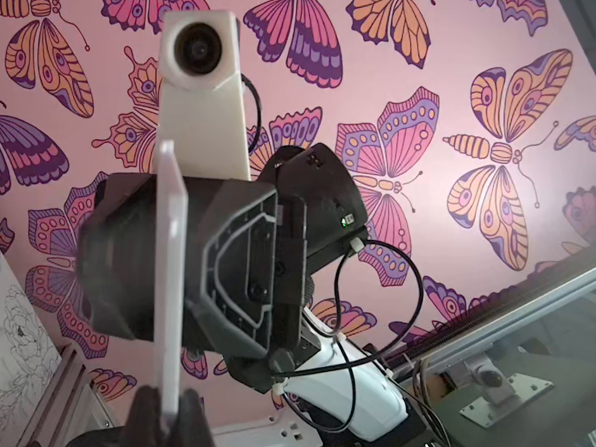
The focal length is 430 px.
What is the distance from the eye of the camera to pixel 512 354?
0.83 metres

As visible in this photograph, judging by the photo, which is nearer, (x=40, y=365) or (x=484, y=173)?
(x=40, y=365)

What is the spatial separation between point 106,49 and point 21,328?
416 millimetres

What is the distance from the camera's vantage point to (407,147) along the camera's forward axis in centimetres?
74.2

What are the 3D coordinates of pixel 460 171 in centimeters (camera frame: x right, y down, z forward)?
(23.7, -8.1, 76.9)

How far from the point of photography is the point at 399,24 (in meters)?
0.70

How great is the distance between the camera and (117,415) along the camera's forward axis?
2.346 ft

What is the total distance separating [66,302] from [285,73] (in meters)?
0.50

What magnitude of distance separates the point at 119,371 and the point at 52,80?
47.1cm

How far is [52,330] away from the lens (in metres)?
0.66

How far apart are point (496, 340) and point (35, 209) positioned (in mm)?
765

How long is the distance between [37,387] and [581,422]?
2.173ft

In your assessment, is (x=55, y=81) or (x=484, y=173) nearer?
(x=55, y=81)

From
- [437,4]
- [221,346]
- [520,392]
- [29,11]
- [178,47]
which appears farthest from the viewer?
[520,392]

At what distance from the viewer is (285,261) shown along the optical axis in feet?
0.68

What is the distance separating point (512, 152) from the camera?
0.78m

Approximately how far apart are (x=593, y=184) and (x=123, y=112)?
2.401ft

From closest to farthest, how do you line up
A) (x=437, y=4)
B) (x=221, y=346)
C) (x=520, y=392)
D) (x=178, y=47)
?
(x=221, y=346) < (x=178, y=47) < (x=437, y=4) < (x=520, y=392)

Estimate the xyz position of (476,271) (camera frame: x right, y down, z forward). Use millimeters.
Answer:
(265, 65, 809)

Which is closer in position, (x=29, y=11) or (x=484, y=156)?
(x=29, y=11)

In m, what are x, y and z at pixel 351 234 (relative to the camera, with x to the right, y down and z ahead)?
(0.028, 0.005, 0.284)

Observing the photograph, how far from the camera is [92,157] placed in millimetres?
619

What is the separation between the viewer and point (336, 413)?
0.41m
